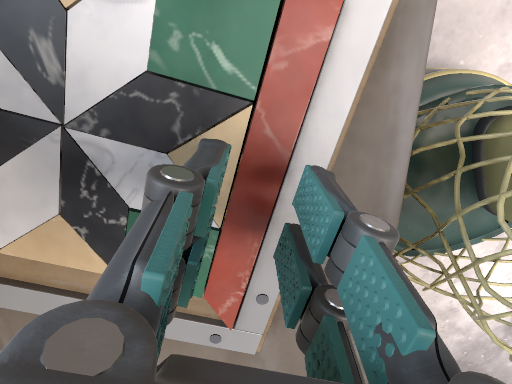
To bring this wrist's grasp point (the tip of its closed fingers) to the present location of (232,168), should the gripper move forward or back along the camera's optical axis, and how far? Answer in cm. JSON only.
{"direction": "forward", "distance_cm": 2.8}

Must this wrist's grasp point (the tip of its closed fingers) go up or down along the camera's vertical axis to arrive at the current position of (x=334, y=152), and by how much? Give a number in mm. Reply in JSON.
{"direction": "up", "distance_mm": 34}

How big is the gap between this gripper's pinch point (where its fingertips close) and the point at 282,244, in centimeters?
2.3

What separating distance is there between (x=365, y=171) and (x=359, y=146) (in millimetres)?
16

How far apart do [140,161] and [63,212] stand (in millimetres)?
53

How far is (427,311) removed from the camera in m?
0.061

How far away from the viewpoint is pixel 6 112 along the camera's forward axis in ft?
0.474

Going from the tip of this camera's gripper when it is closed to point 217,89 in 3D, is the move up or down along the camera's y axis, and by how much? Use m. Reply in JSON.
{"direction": "up", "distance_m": 0.059}

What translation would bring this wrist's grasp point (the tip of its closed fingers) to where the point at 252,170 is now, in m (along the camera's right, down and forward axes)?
(-0.001, -0.024, 0.029)

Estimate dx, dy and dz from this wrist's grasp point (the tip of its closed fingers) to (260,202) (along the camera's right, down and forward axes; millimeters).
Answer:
(3, -7, 36)

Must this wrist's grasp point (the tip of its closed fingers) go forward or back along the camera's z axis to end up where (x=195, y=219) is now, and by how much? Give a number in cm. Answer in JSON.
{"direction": "back", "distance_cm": 3.9}

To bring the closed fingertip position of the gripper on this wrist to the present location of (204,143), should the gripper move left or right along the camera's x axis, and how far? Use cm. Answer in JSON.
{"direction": "left", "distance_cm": 2.0}

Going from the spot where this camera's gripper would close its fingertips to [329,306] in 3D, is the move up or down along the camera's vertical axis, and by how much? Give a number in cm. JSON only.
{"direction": "down", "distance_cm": 2.4}

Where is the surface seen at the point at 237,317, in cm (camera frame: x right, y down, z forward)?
(-1.2, 8.2, 20.4)

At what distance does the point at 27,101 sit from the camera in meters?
0.143

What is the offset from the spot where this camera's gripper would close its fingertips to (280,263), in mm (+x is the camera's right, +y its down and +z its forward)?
(12, 20, 13)

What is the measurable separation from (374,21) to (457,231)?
998 mm

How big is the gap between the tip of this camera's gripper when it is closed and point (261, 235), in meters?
0.046

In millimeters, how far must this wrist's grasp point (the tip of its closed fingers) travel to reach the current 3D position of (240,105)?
55

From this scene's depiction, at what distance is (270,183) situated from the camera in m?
0.160
